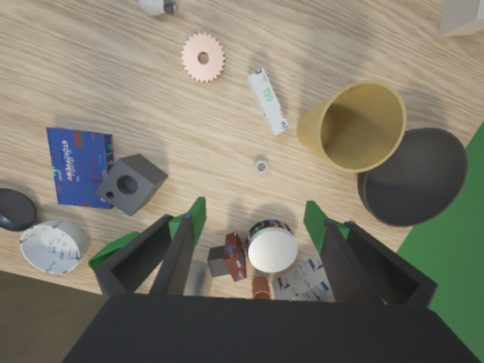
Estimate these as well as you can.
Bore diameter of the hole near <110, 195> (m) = 0.011
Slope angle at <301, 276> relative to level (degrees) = 90
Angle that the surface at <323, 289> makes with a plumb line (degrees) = 90
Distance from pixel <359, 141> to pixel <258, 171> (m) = 0.136
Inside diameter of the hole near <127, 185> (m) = 0.027
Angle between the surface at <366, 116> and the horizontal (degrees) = 83
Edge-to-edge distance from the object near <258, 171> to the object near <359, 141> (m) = 0.058
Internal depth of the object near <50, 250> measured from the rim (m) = 0.025
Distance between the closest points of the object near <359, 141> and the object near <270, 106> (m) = 0.014
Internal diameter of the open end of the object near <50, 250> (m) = 0.084
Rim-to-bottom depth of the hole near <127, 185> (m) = 0.017
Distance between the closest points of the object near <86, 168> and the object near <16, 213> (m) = 0.044
